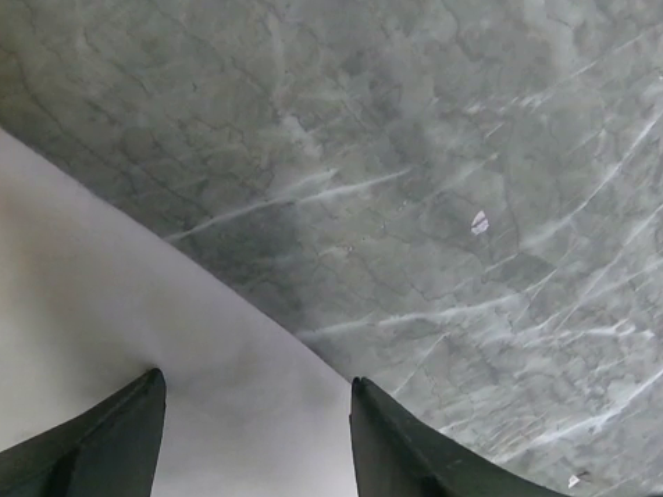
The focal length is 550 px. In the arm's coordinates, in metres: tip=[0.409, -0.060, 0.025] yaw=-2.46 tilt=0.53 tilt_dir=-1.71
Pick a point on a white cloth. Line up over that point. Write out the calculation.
White cloth: at (15, 299)
Where the gripper would land: (242, 365)
Offset right in the image ≈ -0.054 m
Offset up in the image ≈ 0.032 m
Image right, in the arm's axes = (cos(yaw), sin(yaw)) = (cos(-2.46), sin(-2.46)) = (-0.777, -0.630)
Image up, in the arm's axes = (-sin(yaw), cos(yaw)) = (0.630, -0.777)
Move = offset right × image right + offset up × image up = -0.054 × (-0.777, -0.630) + 0.032 × (0.630, -0.777) = (0.062, 0.009) m
Goal = tip + move = (0.409, -0.060) + (0.062, 0.009) = (0.471, -0.051) m
Length of the move = √(0.062² + 0.009²) = 0.063 m
Lined up already (within 0.02 m)? 0.063 ≥ 0.02, so no
